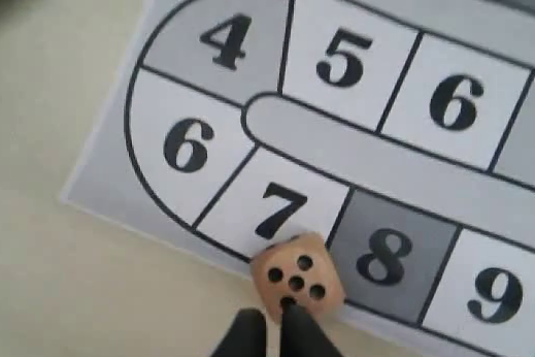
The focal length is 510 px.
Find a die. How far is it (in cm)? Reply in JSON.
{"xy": [293, 272], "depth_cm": 18.0}
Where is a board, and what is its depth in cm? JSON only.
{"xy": [412, 131], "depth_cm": 20.5}
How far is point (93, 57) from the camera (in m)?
0.213
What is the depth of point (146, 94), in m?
0.212
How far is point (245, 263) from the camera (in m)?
0.209
